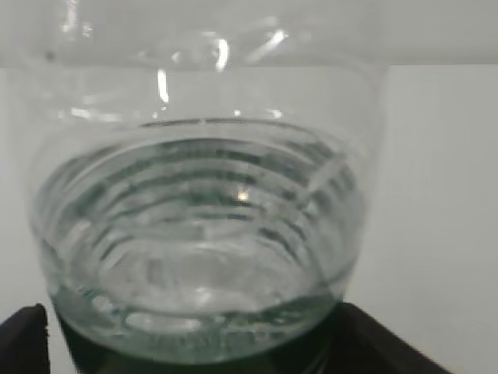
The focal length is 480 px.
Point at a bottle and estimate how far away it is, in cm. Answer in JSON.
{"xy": [197, 138], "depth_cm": 28.4}
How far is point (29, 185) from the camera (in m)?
0.245
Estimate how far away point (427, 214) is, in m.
0.217
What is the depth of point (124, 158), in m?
0.264
